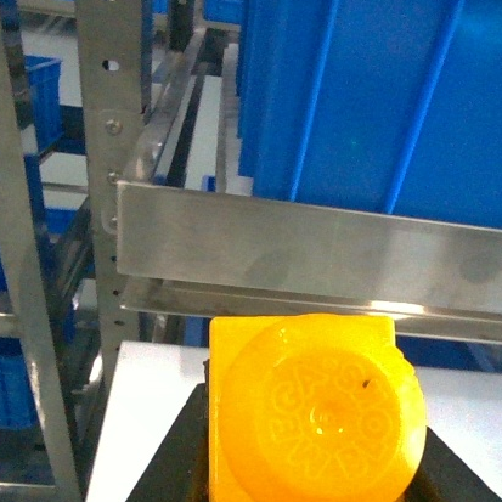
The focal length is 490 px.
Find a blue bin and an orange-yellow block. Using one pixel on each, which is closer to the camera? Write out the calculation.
Blue bin: pixel (444, 106), depth ≈ 29.1 cm
Orange-yellow block: pixel (320, 411), depth ≈ 6.8 cm
Depths: 6.8 < 29.1
Closer to the camera: orange-yellow block
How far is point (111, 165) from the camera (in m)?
0.436
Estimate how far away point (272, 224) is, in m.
0.328
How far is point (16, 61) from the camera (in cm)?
38.8
